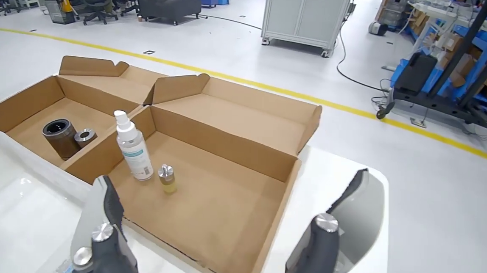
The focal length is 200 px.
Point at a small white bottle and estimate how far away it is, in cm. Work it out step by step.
Pixel: (131, 142)
Opposite edges: (120, 148), (144, 140)
Size in pixels = sqrt((144 - 120)^2 + (148 - 140)^2) = 25 px
True size ≈ 3.8 cm
Depth = focal length * true size / size in pixels = 200 * 3.8 / 25 = 30.4 cm
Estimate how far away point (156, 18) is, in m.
3.16
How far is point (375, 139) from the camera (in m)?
1.30
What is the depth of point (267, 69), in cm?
198.1
